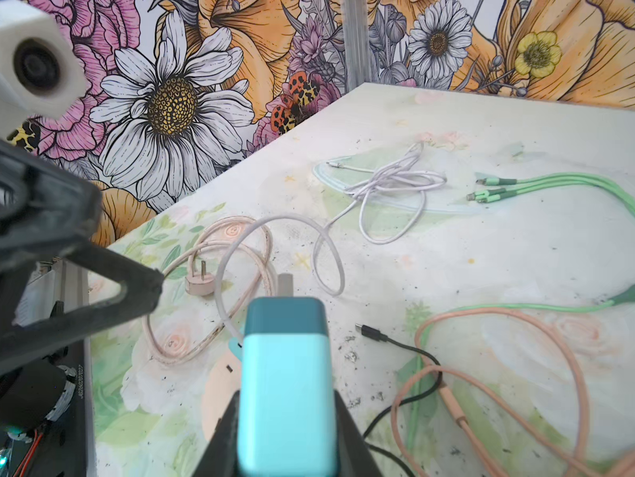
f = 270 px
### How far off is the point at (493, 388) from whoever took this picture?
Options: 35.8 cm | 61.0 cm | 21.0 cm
21.0 cm

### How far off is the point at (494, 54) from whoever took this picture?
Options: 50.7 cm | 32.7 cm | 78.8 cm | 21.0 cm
50.7 cm

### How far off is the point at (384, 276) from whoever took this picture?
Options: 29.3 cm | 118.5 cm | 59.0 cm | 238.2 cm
29.3 cm

